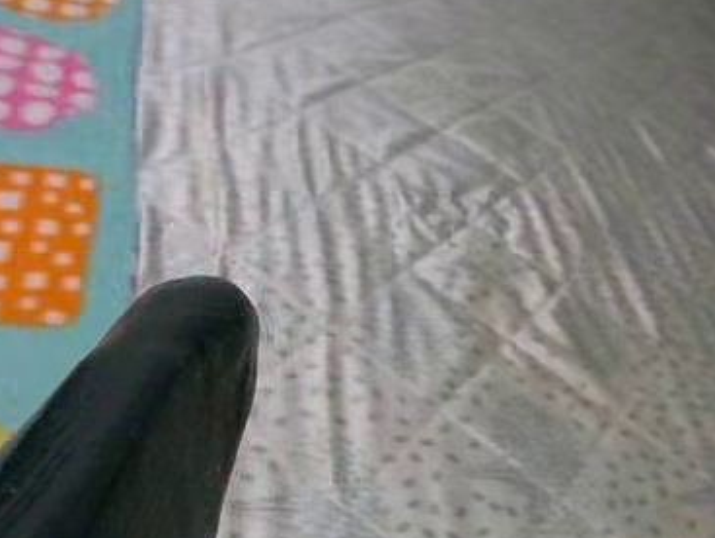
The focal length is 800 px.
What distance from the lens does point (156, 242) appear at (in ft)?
1.777

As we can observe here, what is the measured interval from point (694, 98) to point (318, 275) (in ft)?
2.184

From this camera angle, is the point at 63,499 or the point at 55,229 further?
the point at 55,229

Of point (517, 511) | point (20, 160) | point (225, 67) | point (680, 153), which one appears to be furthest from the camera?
point (680, 153)

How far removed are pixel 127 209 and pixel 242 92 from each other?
0.185 m

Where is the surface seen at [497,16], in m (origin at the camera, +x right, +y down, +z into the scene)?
(0.175, -0.310, 0.965)

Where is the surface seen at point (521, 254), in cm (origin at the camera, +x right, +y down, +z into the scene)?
(13.6, -1.2, 63.8)

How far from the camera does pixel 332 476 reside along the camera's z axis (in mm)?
448

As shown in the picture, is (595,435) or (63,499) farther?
(595,435)

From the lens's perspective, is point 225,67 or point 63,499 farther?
point 225,67

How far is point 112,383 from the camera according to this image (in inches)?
2.98

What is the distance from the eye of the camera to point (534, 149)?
0.765 metres

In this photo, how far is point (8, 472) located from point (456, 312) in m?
0.513

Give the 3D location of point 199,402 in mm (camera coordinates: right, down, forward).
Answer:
(-15, 14, 83)

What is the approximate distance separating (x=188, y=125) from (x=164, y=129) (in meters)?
0.020

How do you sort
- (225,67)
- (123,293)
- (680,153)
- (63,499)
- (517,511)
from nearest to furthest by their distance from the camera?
1. (63,499)
2. (517,511)
3. (123,293)
4. (225,67)
5. (680,153)

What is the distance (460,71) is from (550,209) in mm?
217

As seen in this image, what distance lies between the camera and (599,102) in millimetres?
885

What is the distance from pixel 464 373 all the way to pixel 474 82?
402mm

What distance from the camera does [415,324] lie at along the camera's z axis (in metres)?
0.549

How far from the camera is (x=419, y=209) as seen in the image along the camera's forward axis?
644 mm

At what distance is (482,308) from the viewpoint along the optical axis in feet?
1.899

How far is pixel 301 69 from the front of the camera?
745 mm
